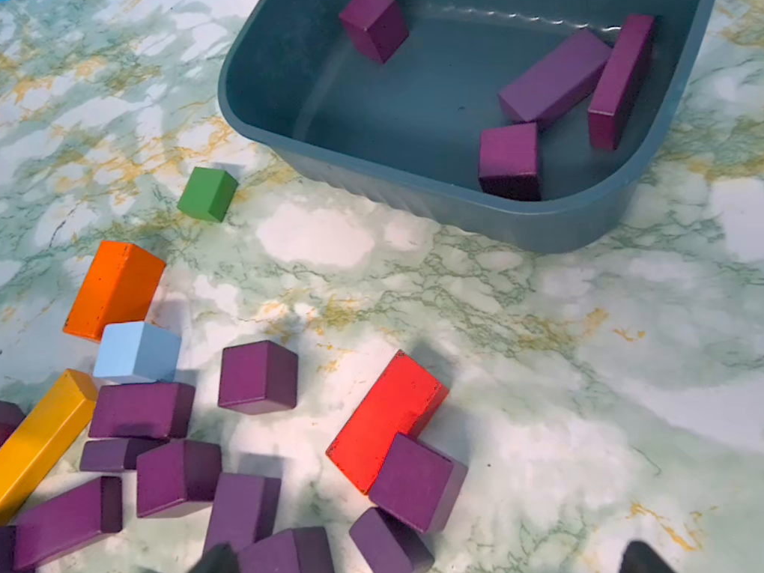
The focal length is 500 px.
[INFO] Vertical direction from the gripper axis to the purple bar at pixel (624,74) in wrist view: up
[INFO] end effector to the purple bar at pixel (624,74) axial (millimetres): 206
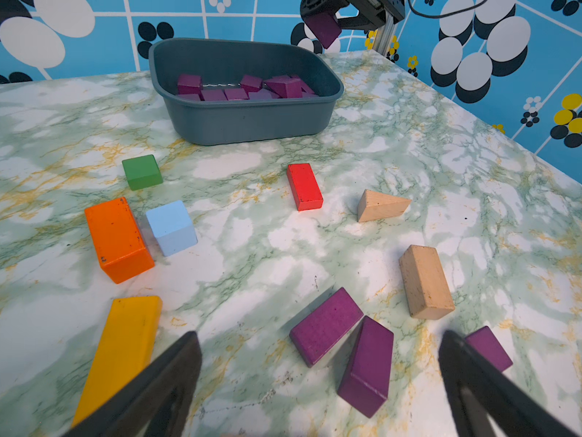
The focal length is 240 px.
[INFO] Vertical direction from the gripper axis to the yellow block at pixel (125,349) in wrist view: down
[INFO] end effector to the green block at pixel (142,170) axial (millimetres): 182
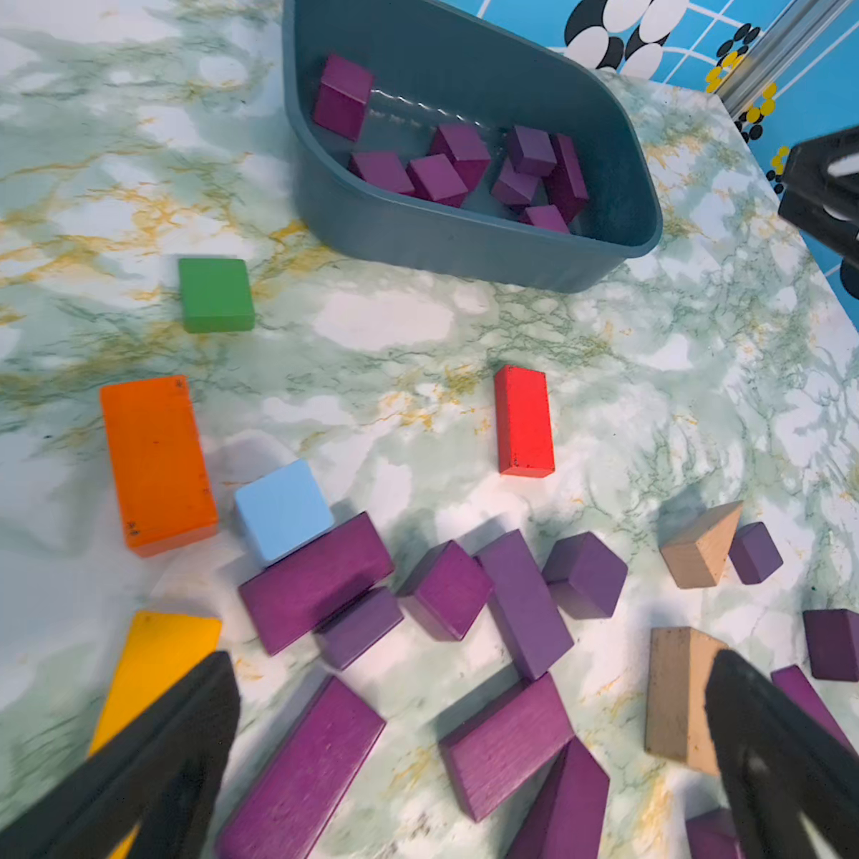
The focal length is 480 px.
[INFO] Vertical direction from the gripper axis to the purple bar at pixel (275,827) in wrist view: down
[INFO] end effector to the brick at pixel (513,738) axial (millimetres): 67
